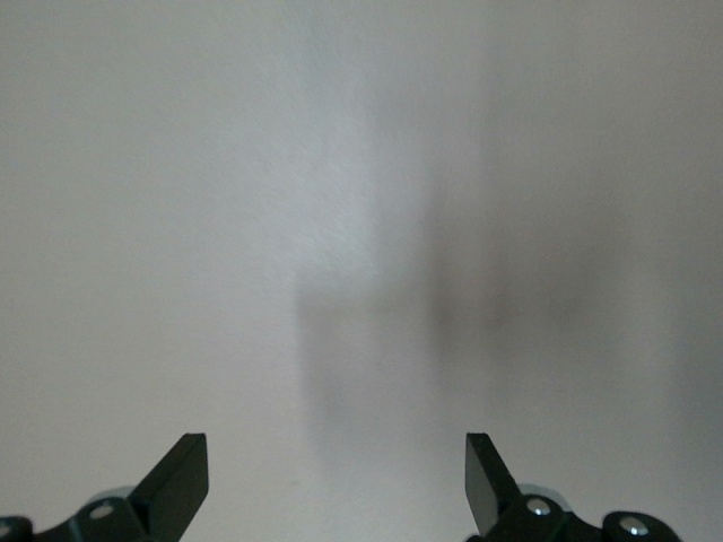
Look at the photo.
- Estimate depth: the surface at (551, 509). In centimeters, please.
- 10.2 cm
- Tell me the distance from the viewpoint to the surface at (511, 238). In centimeters, please.
- 24.6 cm
- Can you tell how far the surface at (430, 22) is from the camera (centimeters)?
- 23.6 cm
- distance camera the surface at (5, 305)
In centimeters, please.
- 27.7 cm
